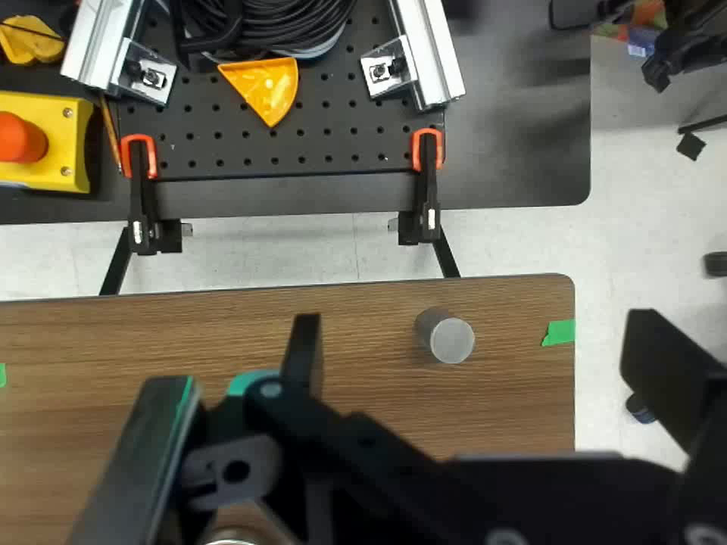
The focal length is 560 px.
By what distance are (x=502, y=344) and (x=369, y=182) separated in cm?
21.9

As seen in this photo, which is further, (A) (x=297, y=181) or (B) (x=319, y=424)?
(A) (x=297, y=181)

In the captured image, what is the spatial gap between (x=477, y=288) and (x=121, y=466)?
0.506 meters

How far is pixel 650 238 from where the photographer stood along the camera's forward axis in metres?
1.305

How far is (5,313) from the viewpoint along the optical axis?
53.6 centimetres

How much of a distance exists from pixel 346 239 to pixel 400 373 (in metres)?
0.693

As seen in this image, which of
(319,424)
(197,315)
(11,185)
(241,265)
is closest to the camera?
(319,424)

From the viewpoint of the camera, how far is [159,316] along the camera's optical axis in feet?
1.801

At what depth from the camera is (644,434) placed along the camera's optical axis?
53.12 inches

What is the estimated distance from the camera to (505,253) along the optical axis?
4.199 feet

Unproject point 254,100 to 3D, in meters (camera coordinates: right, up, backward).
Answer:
(-0.100, 0.159, -0.515)

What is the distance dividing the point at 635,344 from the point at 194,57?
481 mm

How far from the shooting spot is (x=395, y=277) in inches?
49.49

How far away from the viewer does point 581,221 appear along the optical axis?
4.225ft

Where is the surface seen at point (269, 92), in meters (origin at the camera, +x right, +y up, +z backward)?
(-0.086, 0.166, -0.515)

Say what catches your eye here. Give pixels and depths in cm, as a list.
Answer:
- fat orange button [10,138]: 42.3 cm
- yellow box [63,142]: 47.0 cm
- black bench [519,152]: 56.3 cm
- grey cylinder [447,337]: 51.5 cm

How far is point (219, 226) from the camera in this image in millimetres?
1212

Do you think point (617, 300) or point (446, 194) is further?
point (617, 300)
